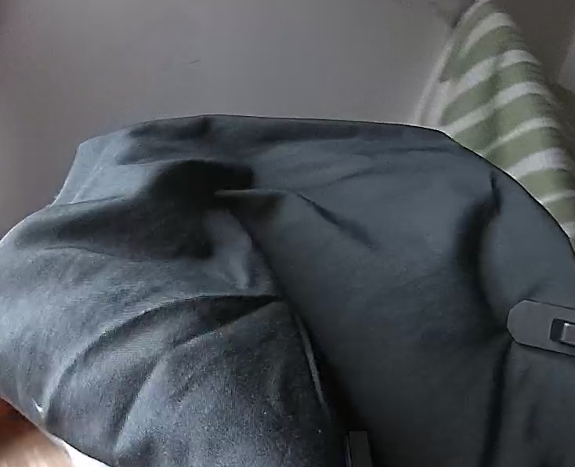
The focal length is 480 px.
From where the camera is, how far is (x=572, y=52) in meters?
0.79

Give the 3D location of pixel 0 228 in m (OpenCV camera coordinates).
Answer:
(-0.215, -0.013, 0.318)

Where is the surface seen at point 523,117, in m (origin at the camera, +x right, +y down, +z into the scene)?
(0.233, -0.126, 0.441)

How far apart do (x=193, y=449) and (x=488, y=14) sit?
1.839 feet

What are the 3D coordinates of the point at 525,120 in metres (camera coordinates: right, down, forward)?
(0.235, -0.124, 0.440)

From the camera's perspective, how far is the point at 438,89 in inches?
19.73

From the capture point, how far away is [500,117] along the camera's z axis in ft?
1.48

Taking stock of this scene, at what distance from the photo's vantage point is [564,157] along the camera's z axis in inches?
17.61

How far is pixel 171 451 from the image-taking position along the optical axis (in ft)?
0.30

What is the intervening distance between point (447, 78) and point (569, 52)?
0.51 metres

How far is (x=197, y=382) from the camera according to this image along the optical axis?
0.10m

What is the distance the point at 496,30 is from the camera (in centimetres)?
48.0

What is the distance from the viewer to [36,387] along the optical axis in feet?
0.34

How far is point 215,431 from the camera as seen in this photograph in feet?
0.30

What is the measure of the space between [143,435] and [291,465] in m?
0.03
